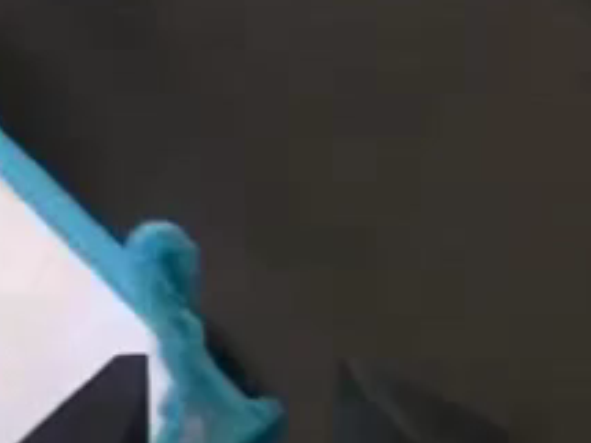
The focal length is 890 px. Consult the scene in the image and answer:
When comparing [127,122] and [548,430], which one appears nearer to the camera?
[548,430]

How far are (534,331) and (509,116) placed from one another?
0.125 feet

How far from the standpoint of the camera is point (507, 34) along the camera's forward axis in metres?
0.166

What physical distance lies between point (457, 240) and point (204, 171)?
0.046 meters

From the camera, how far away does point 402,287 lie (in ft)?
0.490

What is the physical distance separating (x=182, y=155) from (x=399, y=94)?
4.1 centimetres

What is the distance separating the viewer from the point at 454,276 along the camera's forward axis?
0.488 ft

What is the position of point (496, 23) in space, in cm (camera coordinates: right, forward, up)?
(3.5, 16.7, 3.5)

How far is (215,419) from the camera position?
0.140 m

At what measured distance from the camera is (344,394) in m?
0.103

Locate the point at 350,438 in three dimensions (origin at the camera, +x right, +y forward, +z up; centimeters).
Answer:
(0.6, 9.9, -2.4)

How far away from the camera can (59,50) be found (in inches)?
7.08

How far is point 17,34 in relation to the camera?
18.4 cm

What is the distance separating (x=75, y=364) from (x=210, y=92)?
5.7 centimetres

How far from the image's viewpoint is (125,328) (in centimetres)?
15.3

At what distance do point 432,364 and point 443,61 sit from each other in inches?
2.19

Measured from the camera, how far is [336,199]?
15.8 cm

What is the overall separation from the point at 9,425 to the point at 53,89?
0.223 ft

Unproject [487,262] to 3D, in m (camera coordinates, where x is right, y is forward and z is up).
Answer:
(0.030, 0.149, -0.007)
